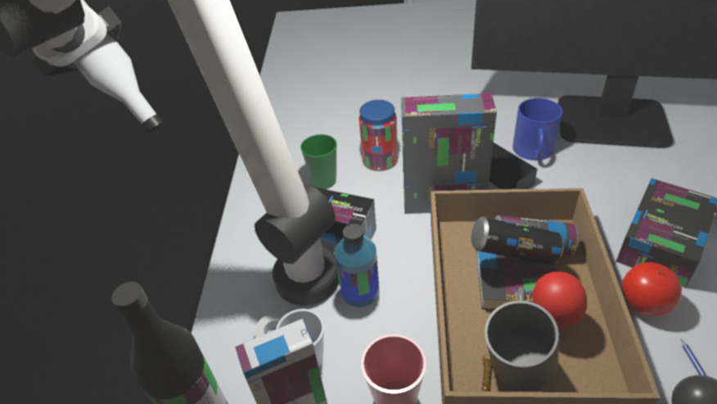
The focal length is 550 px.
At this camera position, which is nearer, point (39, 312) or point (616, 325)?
point (616, 325)

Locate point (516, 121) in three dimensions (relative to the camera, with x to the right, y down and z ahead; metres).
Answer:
(0.319, -0.161, 1.095)

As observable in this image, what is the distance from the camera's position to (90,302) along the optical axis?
204.9cm

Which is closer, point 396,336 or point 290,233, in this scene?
point 396,336

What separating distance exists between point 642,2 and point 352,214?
66.0cm

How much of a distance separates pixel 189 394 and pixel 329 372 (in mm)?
227

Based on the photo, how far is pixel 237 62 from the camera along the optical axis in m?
0.67

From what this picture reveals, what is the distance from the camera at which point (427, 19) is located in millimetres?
1605

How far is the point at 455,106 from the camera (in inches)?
34.78

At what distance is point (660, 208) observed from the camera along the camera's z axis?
903 millimetres

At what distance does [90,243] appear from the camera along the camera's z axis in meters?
2.27

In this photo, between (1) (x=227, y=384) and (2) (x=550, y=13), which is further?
(2) (x=550, y=13)

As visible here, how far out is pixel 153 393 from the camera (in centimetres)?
62.3

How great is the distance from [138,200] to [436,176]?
6.124 feet

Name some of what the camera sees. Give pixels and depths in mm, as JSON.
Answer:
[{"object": "bottle", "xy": [357, 267], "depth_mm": 815}, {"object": "jar", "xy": [378, 134], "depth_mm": 1058}, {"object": "box", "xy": [669, 229], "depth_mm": 870}, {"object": "cup", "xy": [321, 164], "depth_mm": 1041}]

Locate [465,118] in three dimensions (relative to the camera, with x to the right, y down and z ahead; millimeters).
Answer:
(172, -134, 875)

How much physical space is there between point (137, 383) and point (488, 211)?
4.542ft

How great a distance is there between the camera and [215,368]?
82.4 cm
